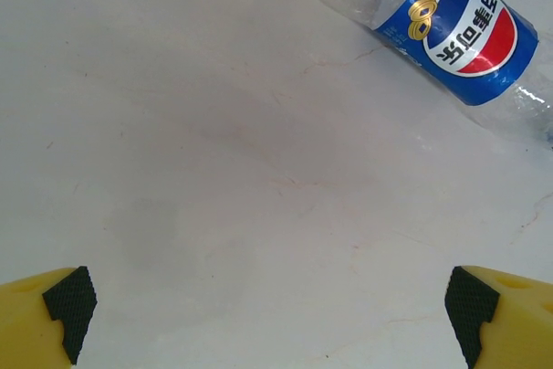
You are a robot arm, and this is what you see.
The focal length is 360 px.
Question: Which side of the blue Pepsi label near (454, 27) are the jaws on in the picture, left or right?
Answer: left

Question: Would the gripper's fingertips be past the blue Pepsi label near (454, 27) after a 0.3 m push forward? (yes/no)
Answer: Yes

